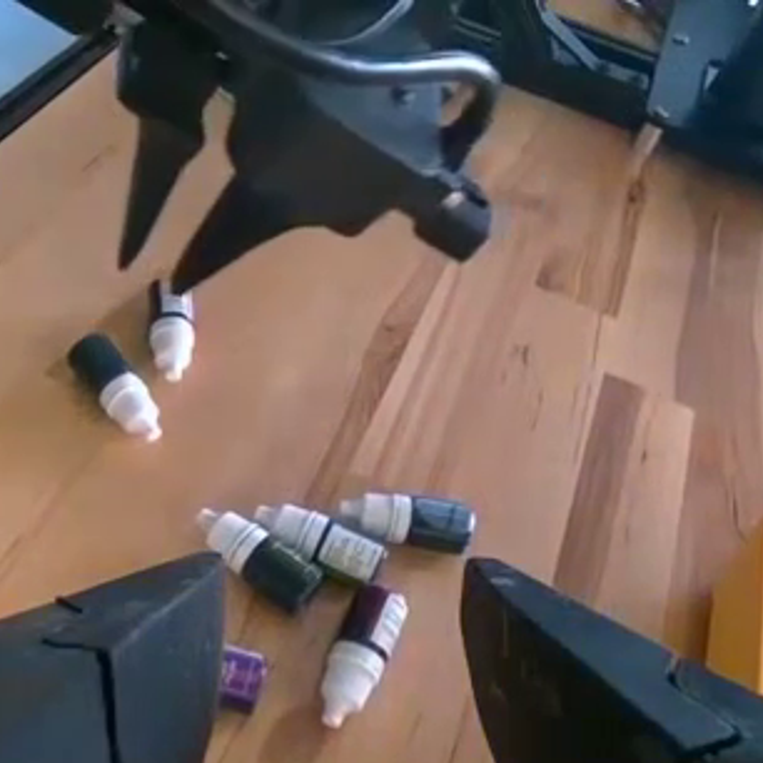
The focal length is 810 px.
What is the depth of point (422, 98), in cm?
21.5
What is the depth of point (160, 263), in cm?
37.0
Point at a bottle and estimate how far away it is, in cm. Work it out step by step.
Position in the image: (375, 619)
Edge pixels: (329, 727), (387, 592)
Size in the image = √((387 − 329)² + (727 − 592)²) = 147 px
Actual size ≈ 4.8 cm
Distance = focal length × actual size / size in the image = 810 × 4.8 / 147 = 26.4 cm
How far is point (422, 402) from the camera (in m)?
0.347
